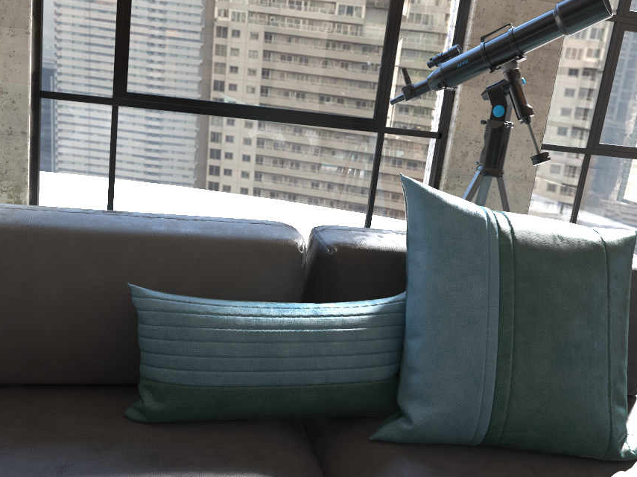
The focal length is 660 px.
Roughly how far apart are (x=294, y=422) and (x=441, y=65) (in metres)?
1.59

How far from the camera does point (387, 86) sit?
2.92 m

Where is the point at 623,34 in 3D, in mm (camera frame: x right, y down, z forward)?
(1439, -965, 3151)

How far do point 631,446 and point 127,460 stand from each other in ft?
2.98

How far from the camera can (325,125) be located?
2.90 m

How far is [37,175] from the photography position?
2.63 meters

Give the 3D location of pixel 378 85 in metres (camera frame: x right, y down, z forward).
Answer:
(0.26, -0.67, 2.92)

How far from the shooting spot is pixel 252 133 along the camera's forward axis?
2835mm

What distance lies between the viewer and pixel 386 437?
1.19 meters

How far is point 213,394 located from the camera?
45.1 inches

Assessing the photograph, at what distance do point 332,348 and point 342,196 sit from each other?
1848 mm

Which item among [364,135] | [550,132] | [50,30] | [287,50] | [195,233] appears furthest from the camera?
[550,132]

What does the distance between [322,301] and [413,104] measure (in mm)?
1798

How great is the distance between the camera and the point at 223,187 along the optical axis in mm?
2864

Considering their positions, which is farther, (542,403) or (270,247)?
(270,247)

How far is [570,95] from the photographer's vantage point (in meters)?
3.17

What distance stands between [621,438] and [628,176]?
249 centimetres

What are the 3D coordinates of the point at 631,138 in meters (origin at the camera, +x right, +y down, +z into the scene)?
(1.56, -0.50, 3.32)

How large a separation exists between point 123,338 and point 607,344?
908 millimetres

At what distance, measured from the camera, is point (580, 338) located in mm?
1215

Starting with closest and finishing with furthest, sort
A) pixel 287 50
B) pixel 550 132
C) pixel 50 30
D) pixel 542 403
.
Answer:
pixel 542 403, pixel 50 30, pixel 287 50, pixel 550 132

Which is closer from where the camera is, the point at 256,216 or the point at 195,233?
the point at 195,233

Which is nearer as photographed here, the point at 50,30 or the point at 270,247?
the point at 270,247
